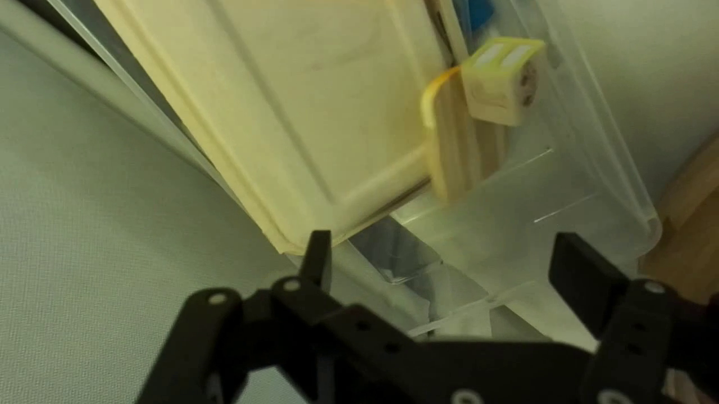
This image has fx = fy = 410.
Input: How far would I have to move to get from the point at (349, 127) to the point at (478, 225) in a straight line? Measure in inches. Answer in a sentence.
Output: The point at (478, 225) lies at a distance from the point at (349, 127) of about 7.5 in.
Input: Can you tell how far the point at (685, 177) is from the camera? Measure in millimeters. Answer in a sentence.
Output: The range from the camera to the point at (685, 177) is 249 mm.
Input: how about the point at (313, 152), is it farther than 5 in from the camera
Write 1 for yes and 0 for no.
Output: 1
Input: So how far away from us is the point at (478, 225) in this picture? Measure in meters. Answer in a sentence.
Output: In camera coordinates, the point at (478, 225) has a depth of 0.357 m.
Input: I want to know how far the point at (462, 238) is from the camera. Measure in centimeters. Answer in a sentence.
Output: From where the picture was taken, the point at (462, 238) is about 36.6 cm away.
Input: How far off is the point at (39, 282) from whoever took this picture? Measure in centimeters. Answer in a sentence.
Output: The distance between the lens and the point at (39, 282) is 25.2 cm.
